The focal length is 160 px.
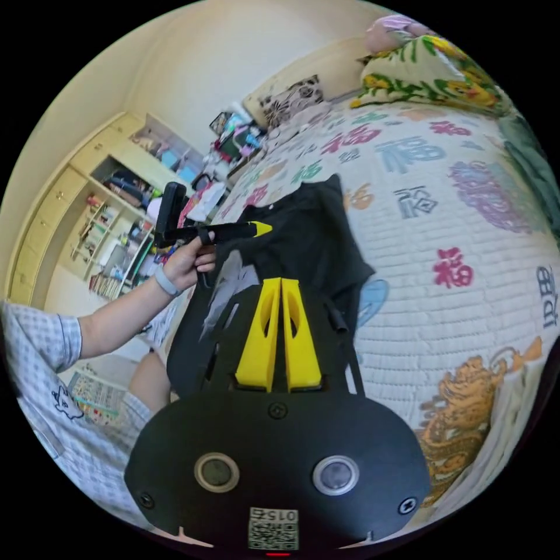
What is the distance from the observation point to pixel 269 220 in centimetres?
35.0

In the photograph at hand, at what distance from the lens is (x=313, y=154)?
1.332 ft

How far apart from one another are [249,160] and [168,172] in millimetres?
1301

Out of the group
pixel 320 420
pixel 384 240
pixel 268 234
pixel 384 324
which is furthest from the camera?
pixel 268 234

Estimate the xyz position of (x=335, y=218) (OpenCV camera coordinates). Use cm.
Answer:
(7.8, -9.4, 21.8)

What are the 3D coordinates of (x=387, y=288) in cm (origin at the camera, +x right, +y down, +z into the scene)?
(10.5, 0.5, 14.1)

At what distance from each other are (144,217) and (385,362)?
7.859 ft

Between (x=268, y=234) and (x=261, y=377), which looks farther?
(x=268, y=234)

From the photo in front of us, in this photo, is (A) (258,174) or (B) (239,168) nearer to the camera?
(A) (258,174)

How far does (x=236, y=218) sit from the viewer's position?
21.11 inches

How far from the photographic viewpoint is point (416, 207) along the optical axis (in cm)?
14.7

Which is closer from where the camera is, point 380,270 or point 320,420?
point 320,420

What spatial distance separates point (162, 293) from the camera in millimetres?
256

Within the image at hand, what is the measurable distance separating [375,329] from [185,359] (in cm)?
40.3

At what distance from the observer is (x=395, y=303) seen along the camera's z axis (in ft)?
0.43

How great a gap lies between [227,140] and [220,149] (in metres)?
0.17

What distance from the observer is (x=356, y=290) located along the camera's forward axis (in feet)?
0.52

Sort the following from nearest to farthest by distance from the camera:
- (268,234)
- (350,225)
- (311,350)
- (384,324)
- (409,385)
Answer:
1. (311,350)
2. (409,385)
3. (384,324)
4. (350,225)
5. (268,234)

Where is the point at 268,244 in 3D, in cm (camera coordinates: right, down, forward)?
(-2.5, -7.4, 30.5)

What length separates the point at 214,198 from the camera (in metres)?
1.19

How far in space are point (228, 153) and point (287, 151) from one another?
1211 millimetres

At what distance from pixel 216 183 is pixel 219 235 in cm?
141.5

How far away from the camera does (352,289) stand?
6.27 inches
